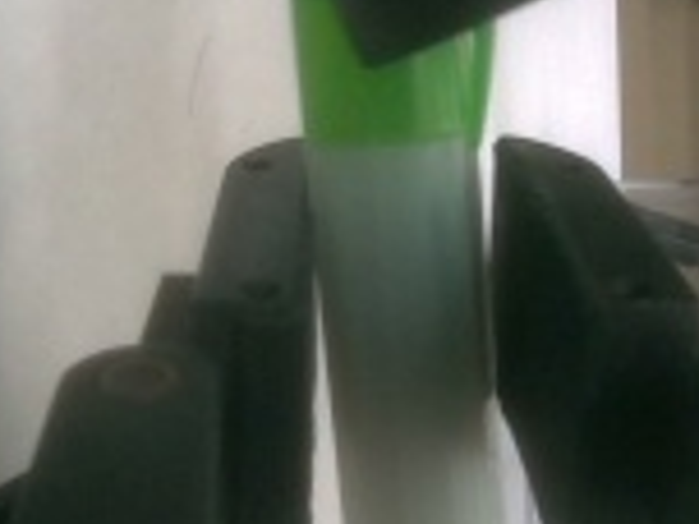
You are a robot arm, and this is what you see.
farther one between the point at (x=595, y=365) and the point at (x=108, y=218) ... point at (x=108, y=218)
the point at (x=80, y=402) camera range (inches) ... 2.6
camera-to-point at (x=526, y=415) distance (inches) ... 3.3
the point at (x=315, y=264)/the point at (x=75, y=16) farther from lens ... point at (x=75, y=16)
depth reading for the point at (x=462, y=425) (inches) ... 3.4
